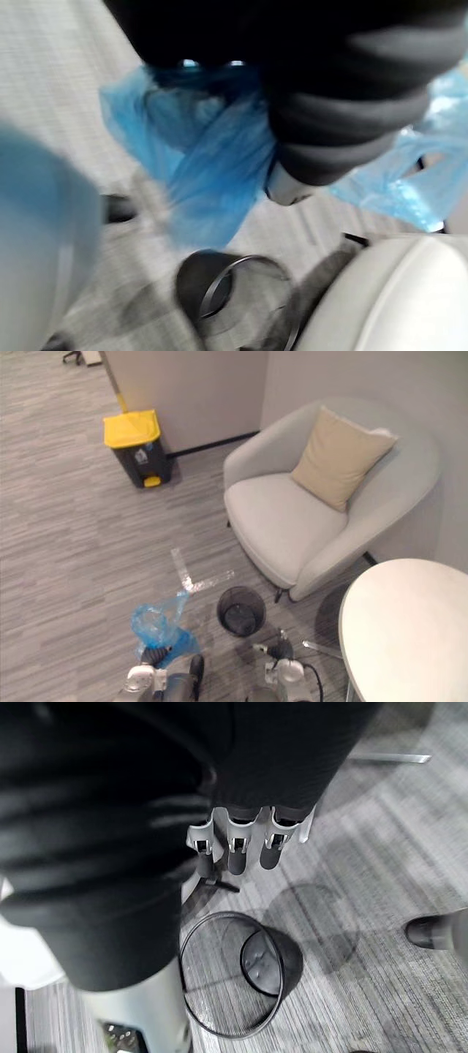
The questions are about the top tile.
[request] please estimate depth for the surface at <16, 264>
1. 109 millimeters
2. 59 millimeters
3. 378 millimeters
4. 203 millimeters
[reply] 1. 109 millimeters
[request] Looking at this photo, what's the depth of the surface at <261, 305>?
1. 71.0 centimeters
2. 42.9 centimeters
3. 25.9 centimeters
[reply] 1. 71.0 centimeters
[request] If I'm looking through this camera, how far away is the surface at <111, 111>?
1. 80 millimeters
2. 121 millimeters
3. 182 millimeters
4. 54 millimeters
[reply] 2. 121 millimeters
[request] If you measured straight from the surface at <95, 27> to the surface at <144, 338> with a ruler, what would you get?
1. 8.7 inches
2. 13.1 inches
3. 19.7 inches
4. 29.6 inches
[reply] 4. 29.6 inches
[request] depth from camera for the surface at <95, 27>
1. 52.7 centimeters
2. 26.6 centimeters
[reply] 1. 52.7 centimeters
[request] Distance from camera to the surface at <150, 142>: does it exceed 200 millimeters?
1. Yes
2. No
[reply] 2. No
